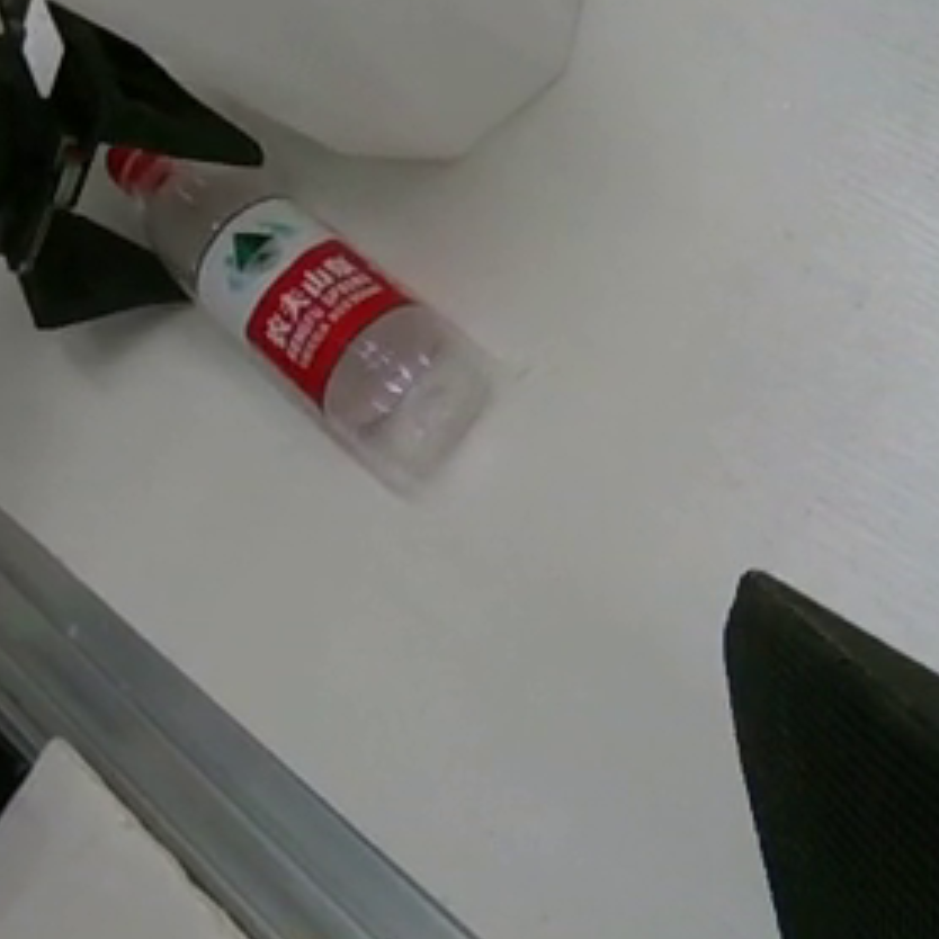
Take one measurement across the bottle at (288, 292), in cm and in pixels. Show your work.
Physical size ≈ 5.7 cm
Endpoints: (246, 336), (338, 242)
Size in the image = sqrt((338 - 246)^2 + (336 - 242)^2) = 132 px
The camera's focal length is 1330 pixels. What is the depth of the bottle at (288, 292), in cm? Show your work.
Depth = focal length * physical size / size in the image = 1330 * 5.7 / 132 = 57.4 cm
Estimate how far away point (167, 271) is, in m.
0.648
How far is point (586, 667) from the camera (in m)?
0.535
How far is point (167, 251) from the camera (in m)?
0.626
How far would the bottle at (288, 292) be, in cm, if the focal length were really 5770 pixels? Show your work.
Depth = focal length * physical size / size in the image = 5770 * 5.7 / 132 = 249.2 cm
